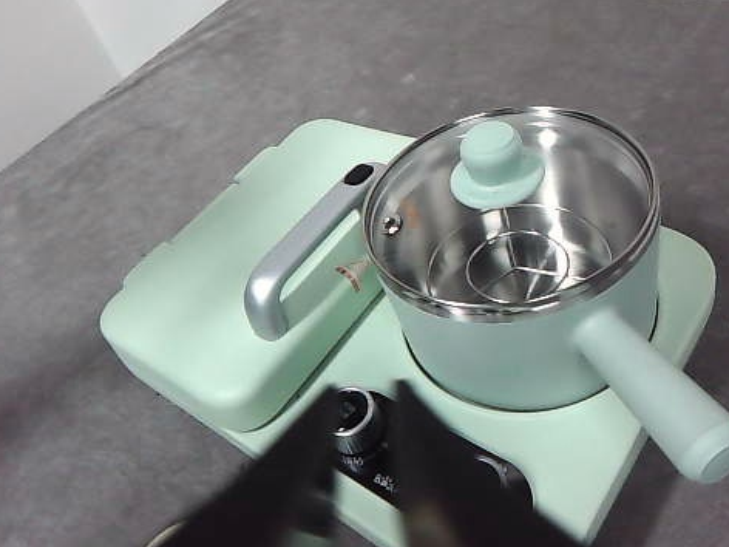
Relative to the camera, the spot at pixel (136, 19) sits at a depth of 57.5 in.
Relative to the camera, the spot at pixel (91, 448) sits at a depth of 20.9 in.
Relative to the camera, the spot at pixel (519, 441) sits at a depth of 14.8 in.
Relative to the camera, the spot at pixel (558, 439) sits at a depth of 14.6 in.
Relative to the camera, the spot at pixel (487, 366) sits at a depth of 14.4 in.
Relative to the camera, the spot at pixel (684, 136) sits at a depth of 22.6 in.
